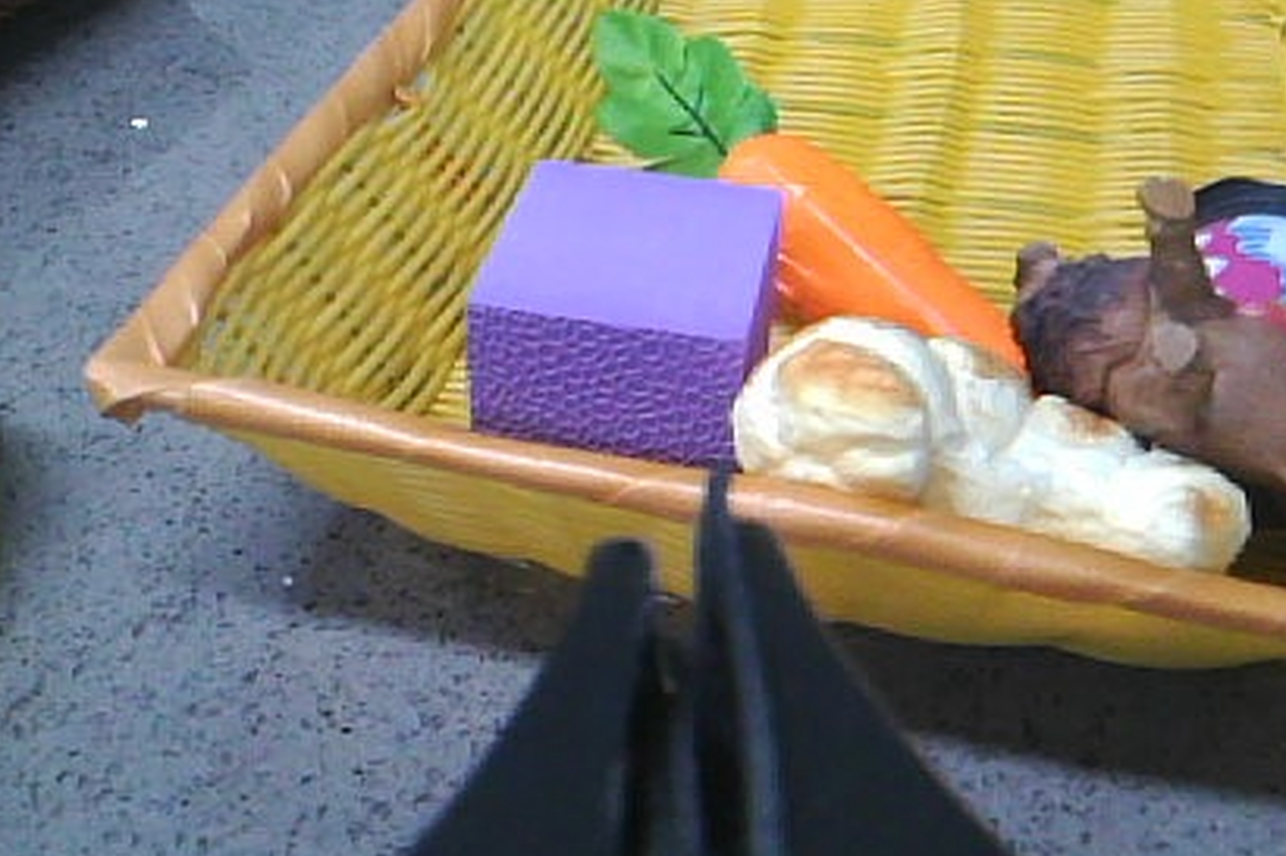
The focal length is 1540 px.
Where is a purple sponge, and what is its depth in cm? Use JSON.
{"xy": [622, 290], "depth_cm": 32.2}
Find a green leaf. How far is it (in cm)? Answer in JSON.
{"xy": [679, 108], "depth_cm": 42.9}
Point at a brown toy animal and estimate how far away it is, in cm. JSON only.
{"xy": [1130, 337], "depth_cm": 31.2}
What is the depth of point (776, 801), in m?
0.078
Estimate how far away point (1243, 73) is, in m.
0.534
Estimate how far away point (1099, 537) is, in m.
0.291
